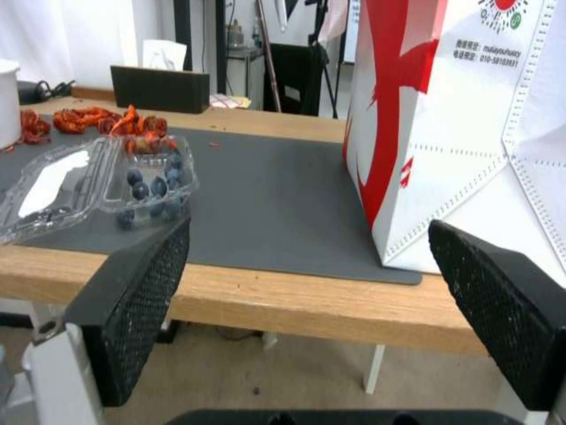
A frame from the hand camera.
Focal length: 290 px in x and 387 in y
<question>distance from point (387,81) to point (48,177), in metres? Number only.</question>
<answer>0.392</answer>
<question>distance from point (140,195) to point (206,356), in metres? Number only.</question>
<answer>0.892</answer>
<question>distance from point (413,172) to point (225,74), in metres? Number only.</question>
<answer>1.449</answer>
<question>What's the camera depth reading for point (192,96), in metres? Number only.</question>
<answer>0.760</answer>
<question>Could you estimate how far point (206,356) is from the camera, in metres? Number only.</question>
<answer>1.127</answer>
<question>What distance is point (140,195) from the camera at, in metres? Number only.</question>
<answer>0.361</answer>
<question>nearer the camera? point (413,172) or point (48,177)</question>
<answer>point (413,172)</answer>
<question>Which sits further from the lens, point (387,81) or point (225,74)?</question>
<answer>point (225,74)</answer>
